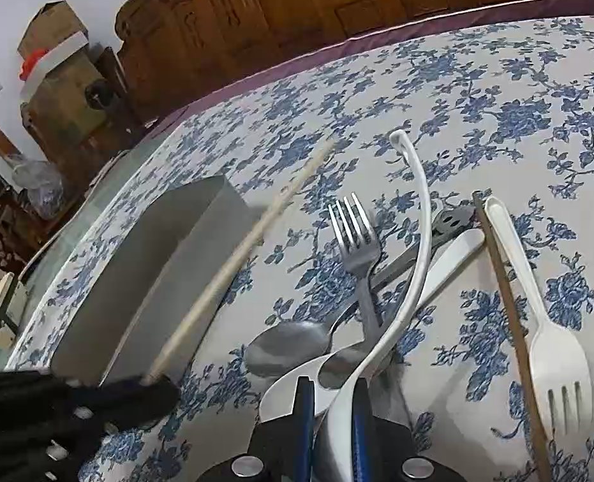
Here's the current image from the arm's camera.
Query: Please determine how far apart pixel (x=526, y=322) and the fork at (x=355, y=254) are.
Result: 12.0 centimetres
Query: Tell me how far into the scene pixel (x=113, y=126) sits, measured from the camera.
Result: 180.7 centimetres.
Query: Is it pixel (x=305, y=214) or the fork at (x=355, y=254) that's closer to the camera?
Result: It looks like the fork at (x=355, y=254) is nearer.
